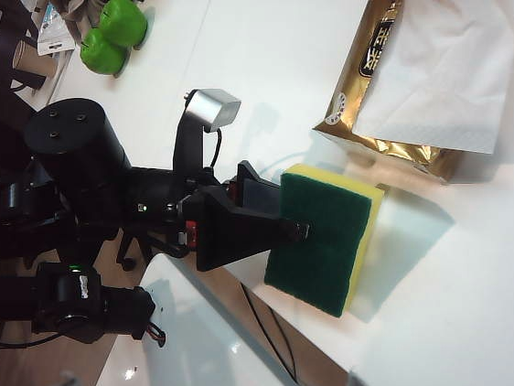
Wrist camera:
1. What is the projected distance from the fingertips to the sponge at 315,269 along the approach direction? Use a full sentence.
Along the gripper's pointing direction, the sponge at 315,269 lies ahead of the fingertips by 20.1 cm.
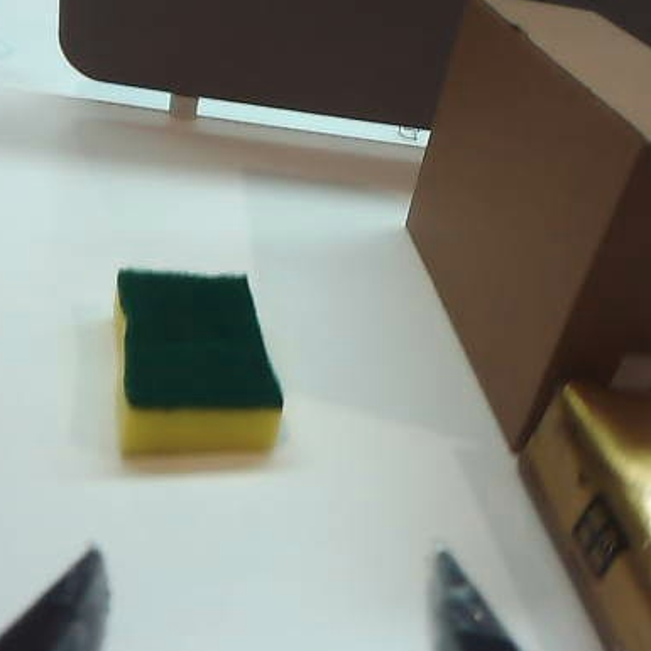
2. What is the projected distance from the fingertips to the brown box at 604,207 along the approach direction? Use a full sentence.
Along the gripper's pointing direction, the brown box at 604,207 lies ahead of the fingertips by 23.8 cm.
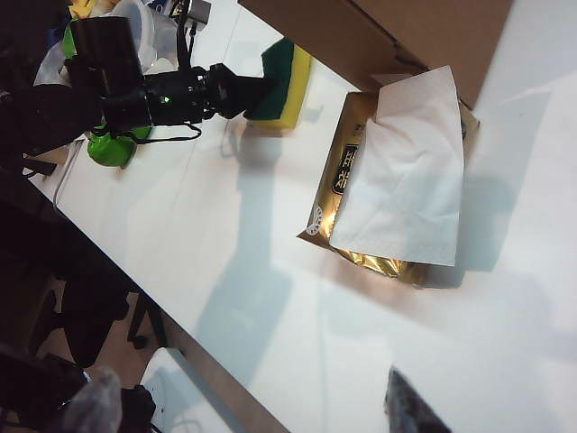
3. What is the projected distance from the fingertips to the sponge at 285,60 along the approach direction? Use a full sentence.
Along the gripper's pointing direction, the sponge at 285,60 lies ahead of the fingertips by 43.7 cm.
